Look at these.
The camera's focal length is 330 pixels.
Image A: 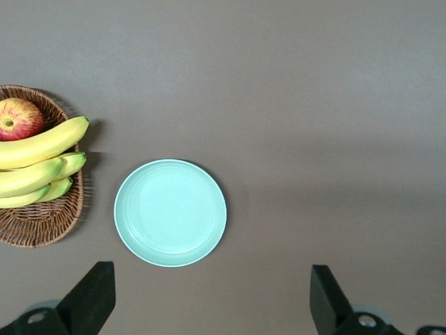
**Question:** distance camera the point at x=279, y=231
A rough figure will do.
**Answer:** 628 mm

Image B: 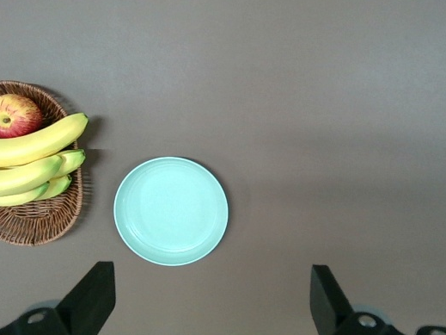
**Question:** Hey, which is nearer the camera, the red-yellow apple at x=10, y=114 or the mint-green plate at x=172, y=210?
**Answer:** The red-yellow apple

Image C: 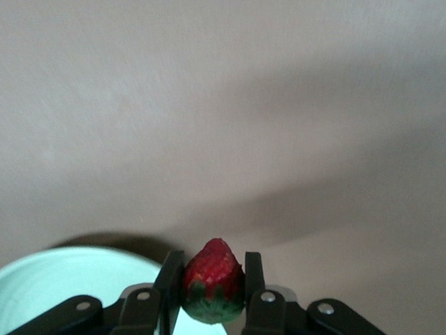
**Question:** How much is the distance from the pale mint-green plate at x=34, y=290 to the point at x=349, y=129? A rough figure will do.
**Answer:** 251 mm

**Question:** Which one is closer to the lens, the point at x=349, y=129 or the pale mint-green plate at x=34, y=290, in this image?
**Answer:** The point at x=349, y=129

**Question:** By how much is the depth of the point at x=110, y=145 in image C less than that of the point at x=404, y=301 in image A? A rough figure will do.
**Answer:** 426 mm

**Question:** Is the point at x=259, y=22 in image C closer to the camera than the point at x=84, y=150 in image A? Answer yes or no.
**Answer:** Yes

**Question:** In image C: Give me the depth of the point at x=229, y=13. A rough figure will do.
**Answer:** 203 mm

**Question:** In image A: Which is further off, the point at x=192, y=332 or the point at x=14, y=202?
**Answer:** The point at x=192, y=332

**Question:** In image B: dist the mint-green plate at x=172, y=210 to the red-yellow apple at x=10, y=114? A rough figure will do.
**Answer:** 295 mm

